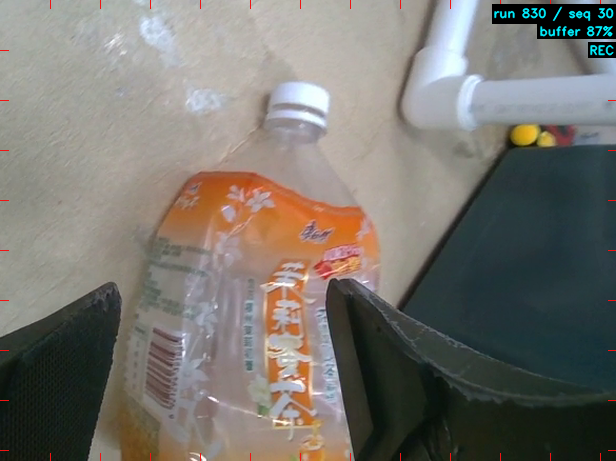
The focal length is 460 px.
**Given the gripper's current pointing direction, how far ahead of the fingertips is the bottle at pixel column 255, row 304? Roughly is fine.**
12mm.

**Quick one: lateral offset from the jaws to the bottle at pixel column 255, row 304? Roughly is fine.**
Right 8mm.

